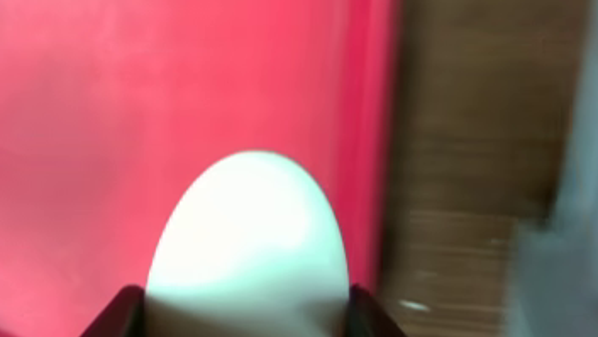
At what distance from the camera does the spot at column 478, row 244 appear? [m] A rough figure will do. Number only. 0.20
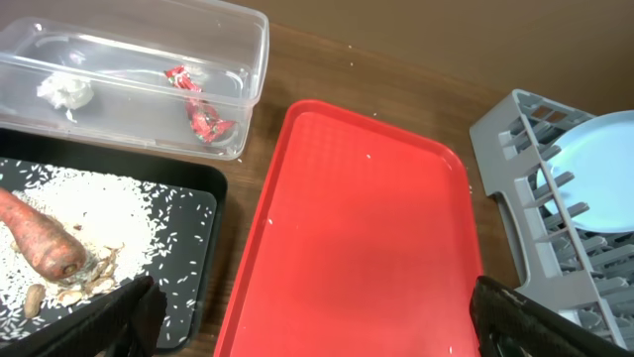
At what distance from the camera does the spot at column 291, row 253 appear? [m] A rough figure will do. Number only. 0.37
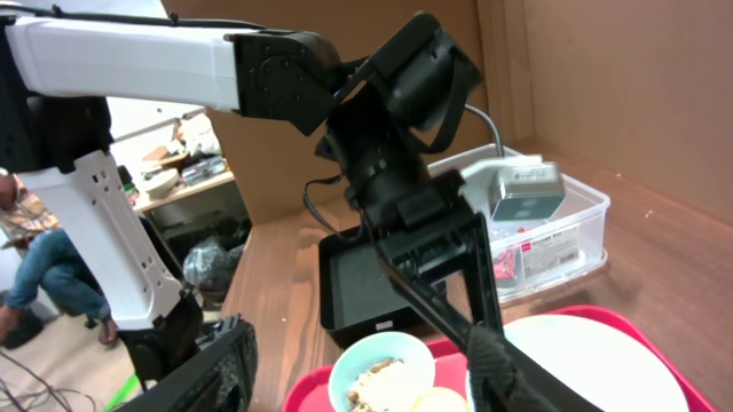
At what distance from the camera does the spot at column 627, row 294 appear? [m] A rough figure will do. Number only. 0.45
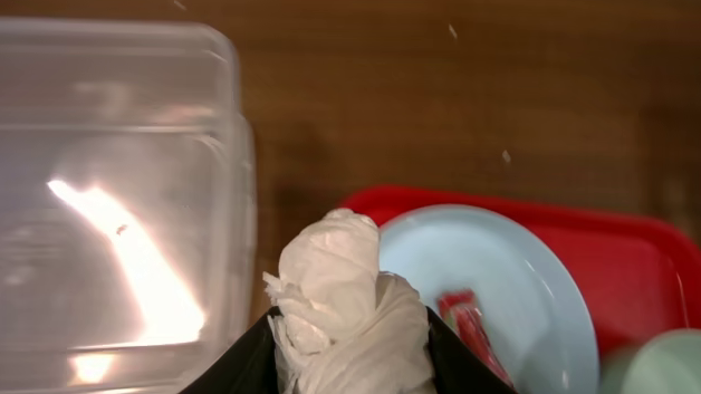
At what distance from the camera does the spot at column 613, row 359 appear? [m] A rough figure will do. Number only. 0.24
